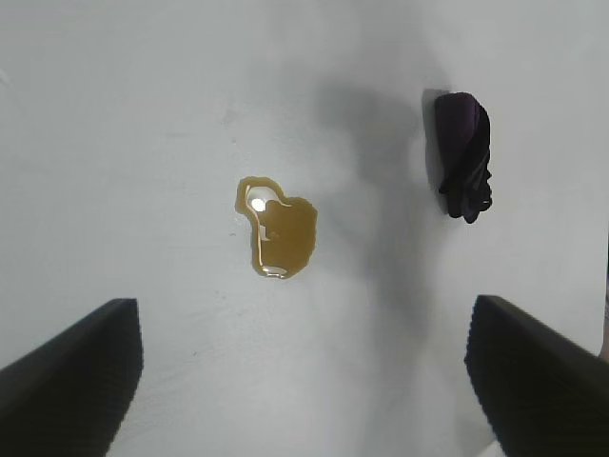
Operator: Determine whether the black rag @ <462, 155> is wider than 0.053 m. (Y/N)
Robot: N.
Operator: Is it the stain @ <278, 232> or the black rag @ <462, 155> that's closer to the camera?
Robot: The stain is nearer.
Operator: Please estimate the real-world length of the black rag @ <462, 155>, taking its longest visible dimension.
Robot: 4.2 in or so.
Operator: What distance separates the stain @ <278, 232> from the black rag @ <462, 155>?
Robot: Looks like 6.8 in.
